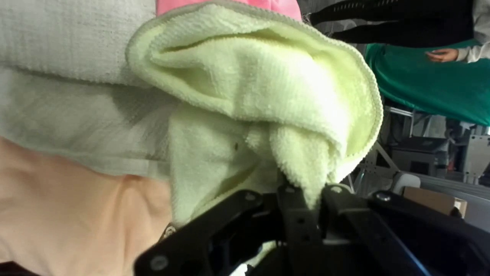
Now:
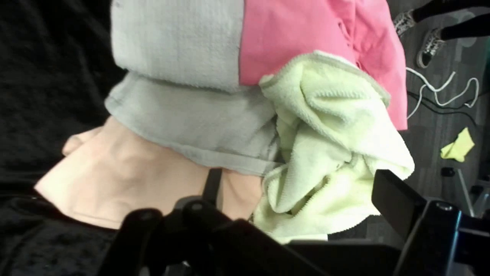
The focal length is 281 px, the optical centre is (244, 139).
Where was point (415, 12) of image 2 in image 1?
[311, 16]
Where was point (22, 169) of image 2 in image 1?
out of view
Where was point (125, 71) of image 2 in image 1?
out of view
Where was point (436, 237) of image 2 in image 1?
on the gripper
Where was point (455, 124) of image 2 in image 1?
hidden
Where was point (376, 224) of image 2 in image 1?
hidden
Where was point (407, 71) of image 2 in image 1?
hidden
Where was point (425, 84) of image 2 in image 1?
hidden
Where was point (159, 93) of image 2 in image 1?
[45, 90]
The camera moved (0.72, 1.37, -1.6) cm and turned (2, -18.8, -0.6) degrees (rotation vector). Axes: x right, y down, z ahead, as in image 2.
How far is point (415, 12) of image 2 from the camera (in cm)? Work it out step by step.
Match in image 1: (311, 16)
Lens distortion: small
Without the rotation = (311, 16) rotated by (-2, 18.8, 0.6) degrees = (420, 12)
Shift in x = 420 − 415 = 5 px, too small to triangulate
Depth ≈ 171.4 cm
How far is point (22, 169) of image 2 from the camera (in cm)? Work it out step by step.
Match in image 1: out of view, so can't triangulate
Depth ≈ 27.6 cm
